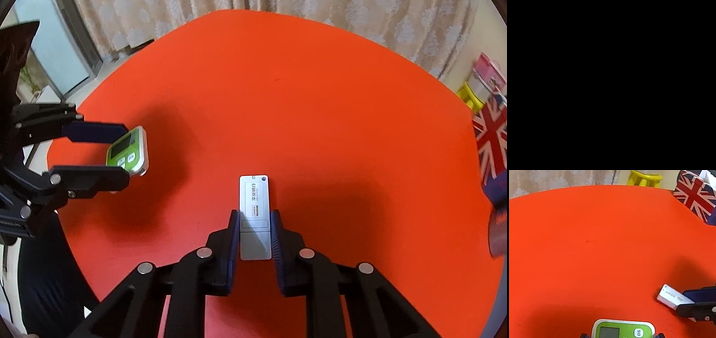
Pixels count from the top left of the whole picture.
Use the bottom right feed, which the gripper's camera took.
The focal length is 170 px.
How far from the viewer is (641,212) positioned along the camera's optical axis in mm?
356

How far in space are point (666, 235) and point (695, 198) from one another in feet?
0.672

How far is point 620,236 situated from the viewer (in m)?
0.277

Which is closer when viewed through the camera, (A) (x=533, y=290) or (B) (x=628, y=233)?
(A) (x=533, y=290)

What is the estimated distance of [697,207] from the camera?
16.17 inches

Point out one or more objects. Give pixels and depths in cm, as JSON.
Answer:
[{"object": "yellow stool", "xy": [645, 179], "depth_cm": 142.5}, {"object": "flat orange-red table", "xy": [524, 276], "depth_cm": 19.4}, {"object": "Union Jack tissue box", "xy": [698, 199], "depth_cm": 40.1}]

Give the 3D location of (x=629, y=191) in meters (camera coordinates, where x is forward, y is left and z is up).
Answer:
(0.444, -0.043, 0.176)

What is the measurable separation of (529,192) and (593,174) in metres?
0.483

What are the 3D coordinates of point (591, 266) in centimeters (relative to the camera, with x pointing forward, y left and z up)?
(22.0, 2.8, -1.6)

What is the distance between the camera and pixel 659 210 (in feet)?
1.270

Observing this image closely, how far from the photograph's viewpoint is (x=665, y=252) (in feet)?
0.875

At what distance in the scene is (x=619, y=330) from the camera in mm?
114

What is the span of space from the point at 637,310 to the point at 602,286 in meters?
0.051

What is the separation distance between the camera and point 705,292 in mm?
170

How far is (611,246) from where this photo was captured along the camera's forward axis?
0.839 feet

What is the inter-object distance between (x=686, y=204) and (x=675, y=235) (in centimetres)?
19.7

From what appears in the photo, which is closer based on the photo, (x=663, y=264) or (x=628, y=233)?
(x=663, y=264)

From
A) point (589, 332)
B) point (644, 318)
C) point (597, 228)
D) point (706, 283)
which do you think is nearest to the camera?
point (589, 332)
